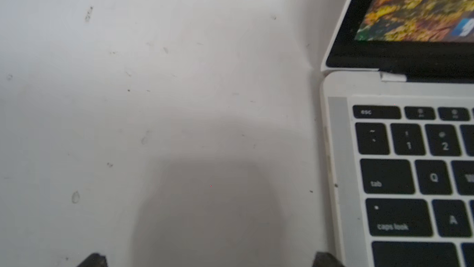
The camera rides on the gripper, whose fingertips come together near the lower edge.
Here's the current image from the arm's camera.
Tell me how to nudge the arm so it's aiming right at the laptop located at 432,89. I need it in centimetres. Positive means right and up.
13.5, 4.6
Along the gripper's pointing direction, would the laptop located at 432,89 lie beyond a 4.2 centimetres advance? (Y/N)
Y
